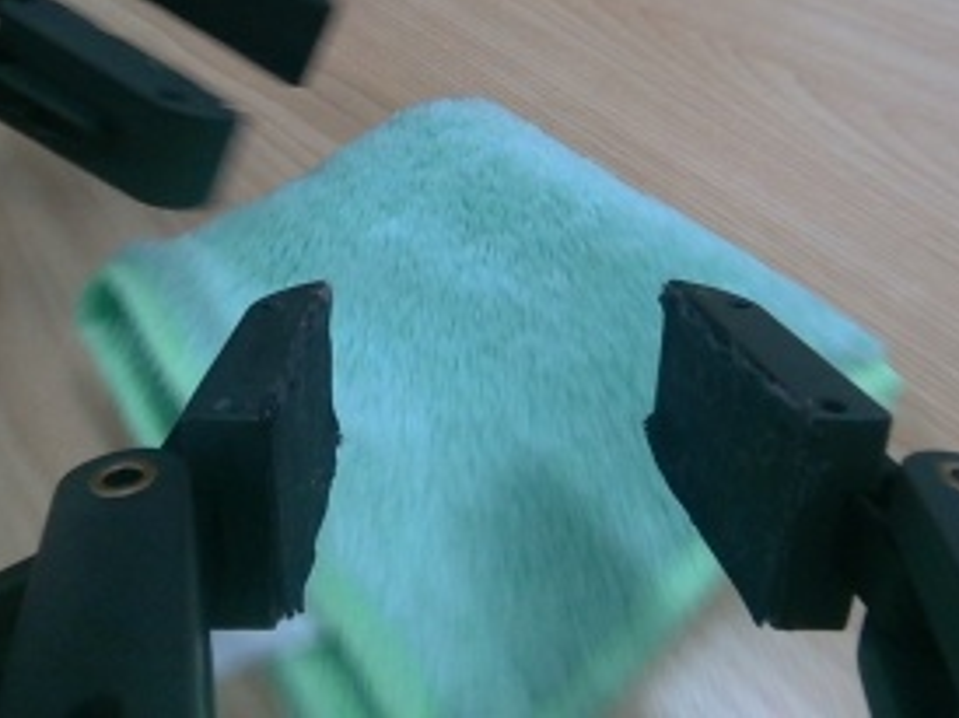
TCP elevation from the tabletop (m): 0.056
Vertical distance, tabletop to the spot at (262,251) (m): 0.031
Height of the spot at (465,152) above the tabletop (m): 0.033
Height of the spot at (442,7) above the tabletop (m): 0.000
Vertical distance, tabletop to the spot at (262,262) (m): 0.031
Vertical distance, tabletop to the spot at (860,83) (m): 0.000
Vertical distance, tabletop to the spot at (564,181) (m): 0.031
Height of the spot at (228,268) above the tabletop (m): 0.032
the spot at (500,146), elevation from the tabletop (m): 0.032
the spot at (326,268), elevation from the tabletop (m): 0.028
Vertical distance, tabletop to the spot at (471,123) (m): 0.033
